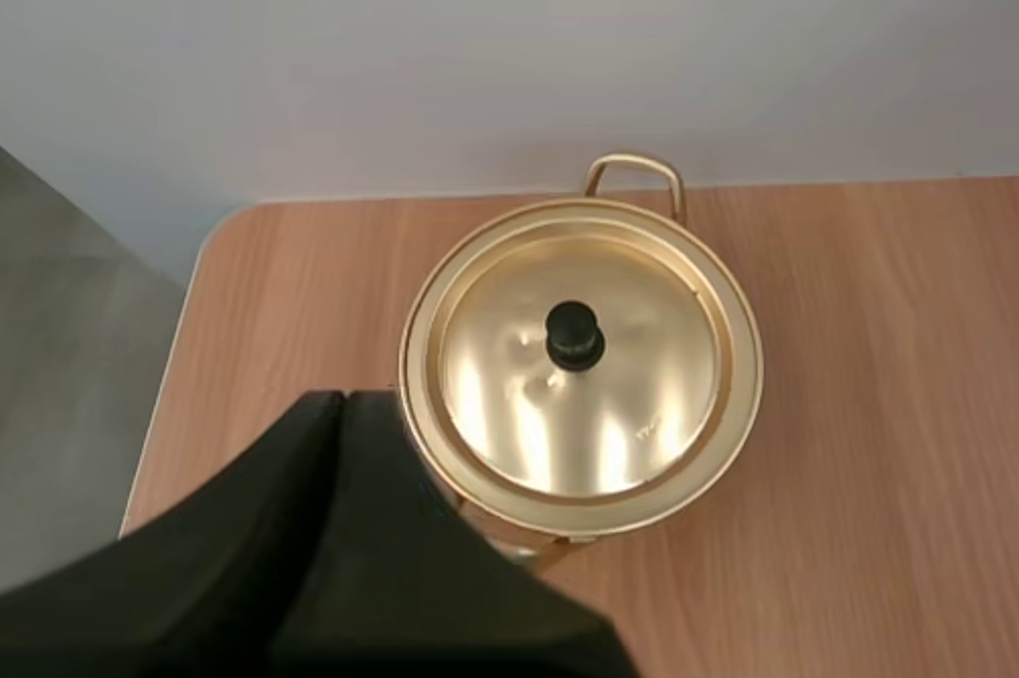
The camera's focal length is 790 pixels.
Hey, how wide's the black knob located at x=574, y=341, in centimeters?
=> 2.6 centimeters
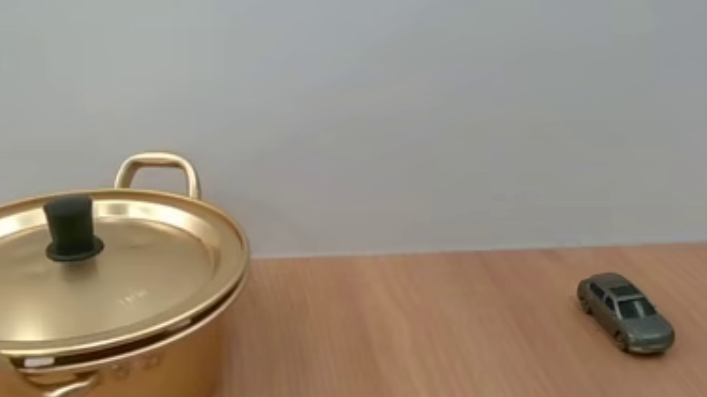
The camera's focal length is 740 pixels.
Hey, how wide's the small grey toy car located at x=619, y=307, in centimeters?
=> 2.7 centimeters
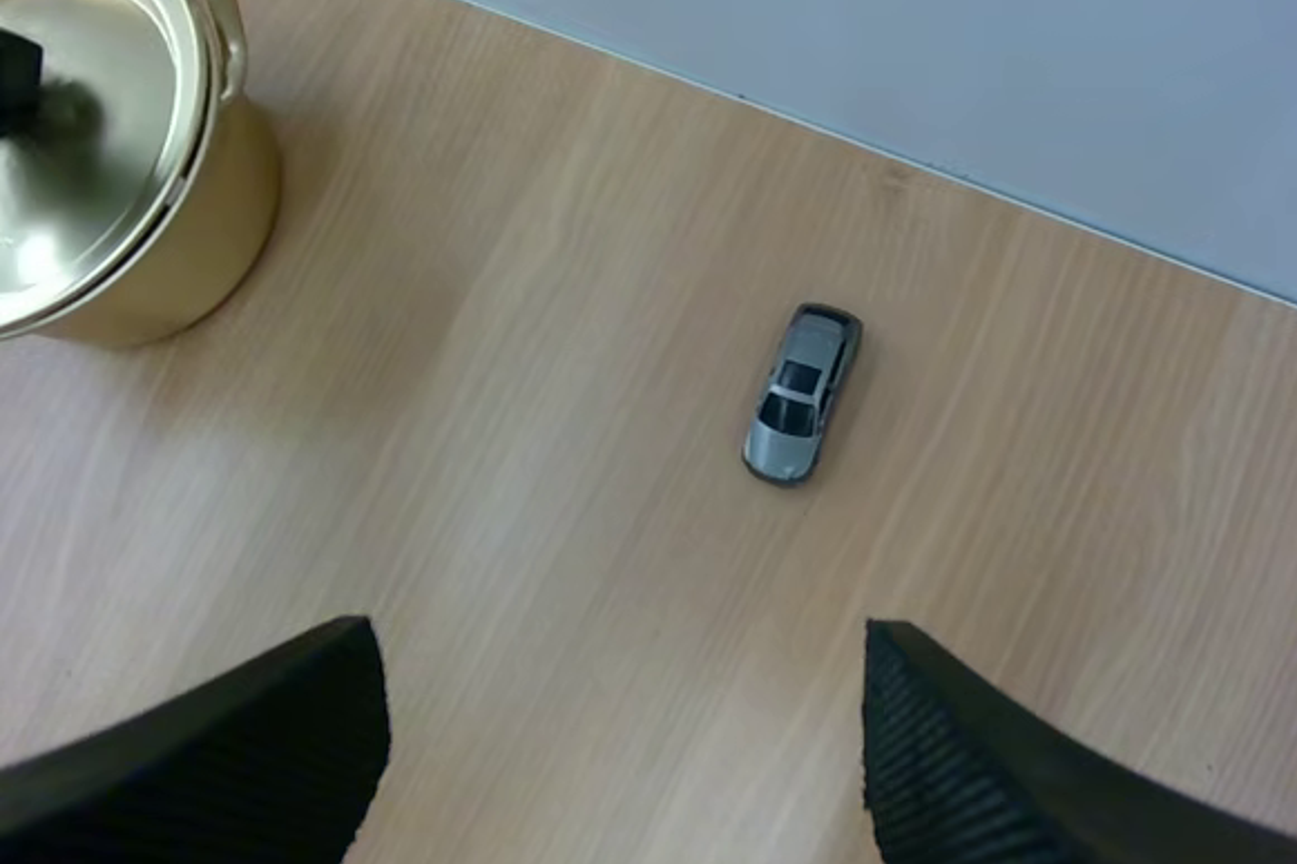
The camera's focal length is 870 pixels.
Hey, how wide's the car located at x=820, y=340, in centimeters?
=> 2.5 centimeters
